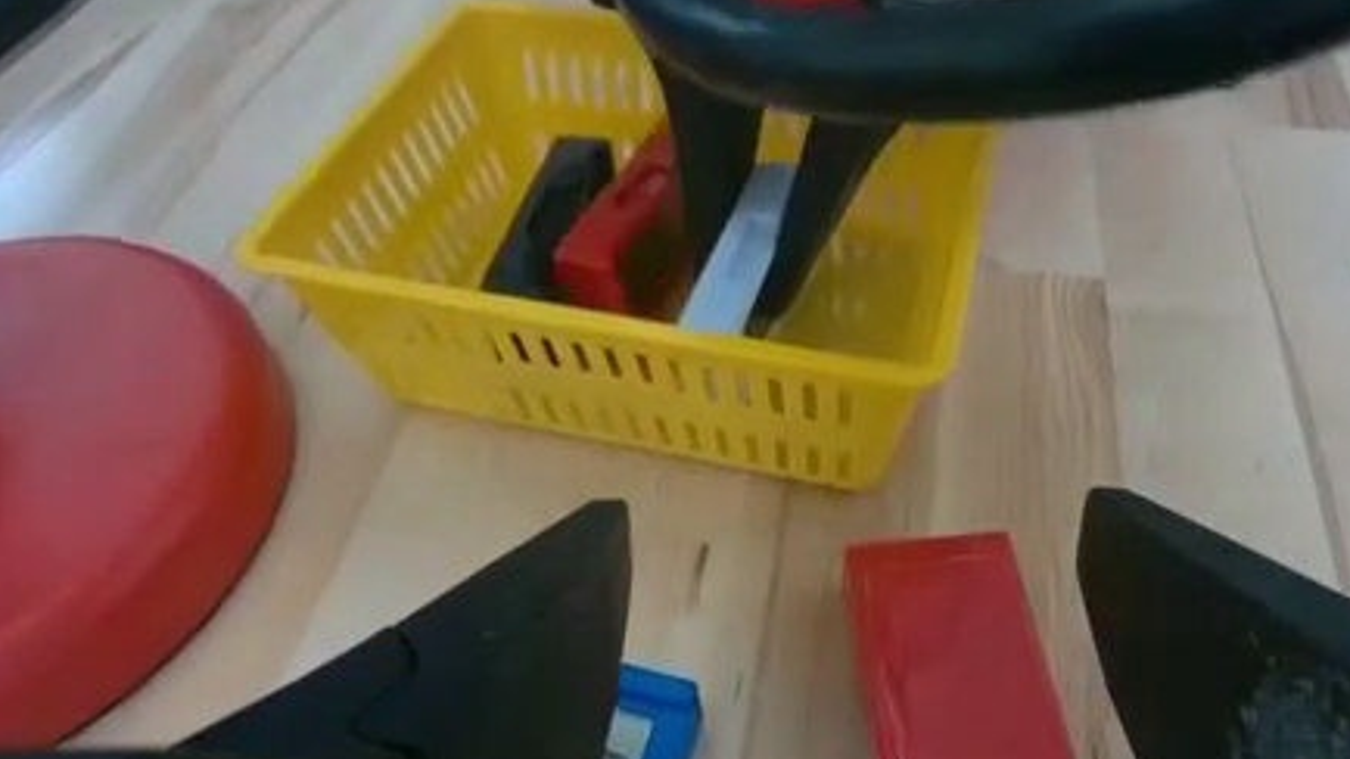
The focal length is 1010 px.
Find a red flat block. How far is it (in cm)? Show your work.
Location: (962, 698)
Edge pixels: (868, 721), (1055, 689)
Apparent size = sqrt((1055 - 868)**2 + (721 - 689)**2) = 190 px
Real size ~ 3.5 cm
Depth = focal length * real size / apparent size = 1010 * 3.5 / 190 = 18.6 cm
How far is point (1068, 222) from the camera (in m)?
0.298
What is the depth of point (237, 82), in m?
0.365
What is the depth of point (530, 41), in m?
0.282
